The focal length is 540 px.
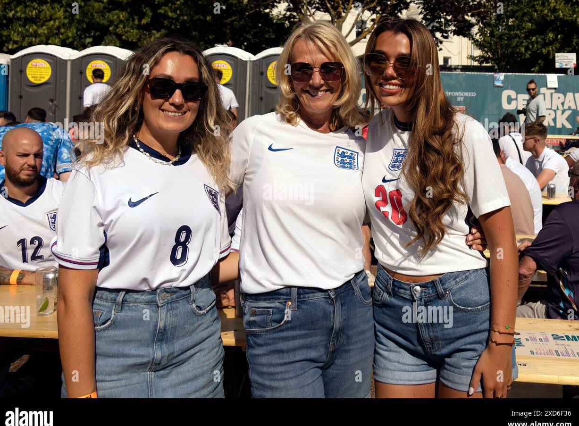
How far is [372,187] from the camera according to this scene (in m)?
2.25

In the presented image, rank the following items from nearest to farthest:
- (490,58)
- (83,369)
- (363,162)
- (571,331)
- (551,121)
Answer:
(83,369) < (363,162) < (571,331) < (551,121) < (490,58)

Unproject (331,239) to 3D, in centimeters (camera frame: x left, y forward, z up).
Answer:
(-17, 218, -11)

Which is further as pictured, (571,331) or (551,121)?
(551,121)

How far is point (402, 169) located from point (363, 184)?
0.19 metres

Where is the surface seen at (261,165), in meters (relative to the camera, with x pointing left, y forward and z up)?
(0.11, 2.20, 0.19)

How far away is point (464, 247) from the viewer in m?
2.19

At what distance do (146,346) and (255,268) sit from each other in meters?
0.51

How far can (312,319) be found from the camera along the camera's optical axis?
6.97 ft

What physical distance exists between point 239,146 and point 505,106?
16284mm

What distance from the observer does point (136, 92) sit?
2151 millimetres

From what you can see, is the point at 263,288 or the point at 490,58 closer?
the point at 263,288

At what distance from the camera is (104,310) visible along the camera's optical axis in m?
2.03

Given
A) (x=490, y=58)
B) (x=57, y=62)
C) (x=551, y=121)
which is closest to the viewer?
(x=57, y=62)

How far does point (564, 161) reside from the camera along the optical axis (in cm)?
822

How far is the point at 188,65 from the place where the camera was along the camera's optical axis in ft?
7.28

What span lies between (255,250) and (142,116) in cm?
73

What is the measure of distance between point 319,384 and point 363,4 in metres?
17.9

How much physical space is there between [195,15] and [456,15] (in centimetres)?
902

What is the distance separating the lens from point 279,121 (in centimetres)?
232

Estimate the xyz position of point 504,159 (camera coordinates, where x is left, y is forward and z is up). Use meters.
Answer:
(-2.64, 6.67, 0.65)

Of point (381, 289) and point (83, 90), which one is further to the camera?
point (83, 90)

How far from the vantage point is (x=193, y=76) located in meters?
2.23
